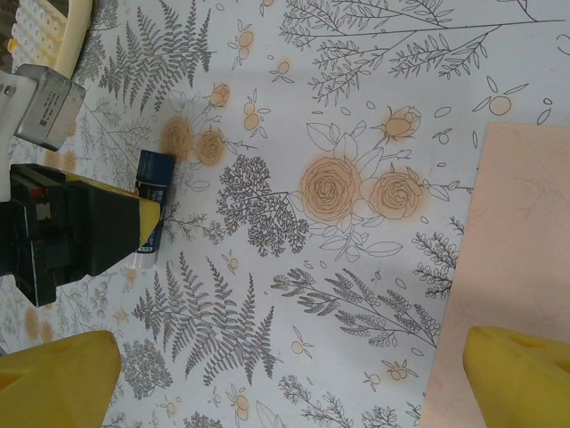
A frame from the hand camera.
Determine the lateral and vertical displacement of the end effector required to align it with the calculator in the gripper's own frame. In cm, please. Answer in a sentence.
Move 24.6 centimetres left and 9.4 centimetres up.
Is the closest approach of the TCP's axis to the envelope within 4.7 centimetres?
No.
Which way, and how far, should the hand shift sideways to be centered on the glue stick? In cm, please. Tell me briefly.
10.3 centimetres left, more or less.
